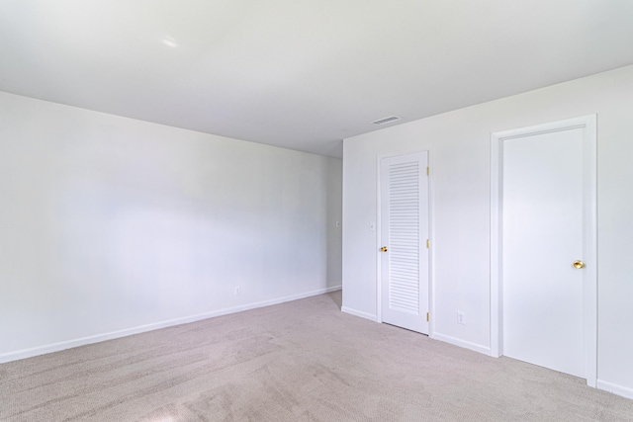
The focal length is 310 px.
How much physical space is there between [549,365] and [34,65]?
16.0 feet

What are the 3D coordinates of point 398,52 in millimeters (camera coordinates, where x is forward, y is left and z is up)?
(2143, -562, 1091)

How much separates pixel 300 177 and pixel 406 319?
281 centimetres

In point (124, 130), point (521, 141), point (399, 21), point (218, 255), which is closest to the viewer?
point (399, 21)

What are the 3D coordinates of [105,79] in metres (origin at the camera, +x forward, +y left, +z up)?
(2.58, 1.75, 1.09)

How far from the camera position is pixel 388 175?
3988mm

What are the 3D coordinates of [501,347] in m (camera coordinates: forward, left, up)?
(3.02, -1.80, -1.33)

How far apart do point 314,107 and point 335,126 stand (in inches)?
28.3

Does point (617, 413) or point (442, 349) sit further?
point (442, 349)

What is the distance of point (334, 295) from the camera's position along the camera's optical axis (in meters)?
5.50

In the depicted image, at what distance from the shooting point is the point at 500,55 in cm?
218

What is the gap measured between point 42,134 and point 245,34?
2580 mm

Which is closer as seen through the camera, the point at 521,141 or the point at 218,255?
the point at 521,141

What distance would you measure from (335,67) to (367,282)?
9.21ft

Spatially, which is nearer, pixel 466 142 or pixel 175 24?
pixel 175 24

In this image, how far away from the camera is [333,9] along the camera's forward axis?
66.8 inches

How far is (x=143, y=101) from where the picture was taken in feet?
10.0

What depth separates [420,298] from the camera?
361cm

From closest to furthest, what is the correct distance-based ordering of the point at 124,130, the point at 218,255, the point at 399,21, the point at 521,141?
the point at 399,21 → the point at 521,141 → the point at 124,130 → the point at 218,255

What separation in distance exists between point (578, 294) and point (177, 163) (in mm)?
4383

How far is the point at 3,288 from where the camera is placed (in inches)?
113

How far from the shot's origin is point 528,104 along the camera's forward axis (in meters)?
2.83

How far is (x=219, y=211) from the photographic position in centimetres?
434
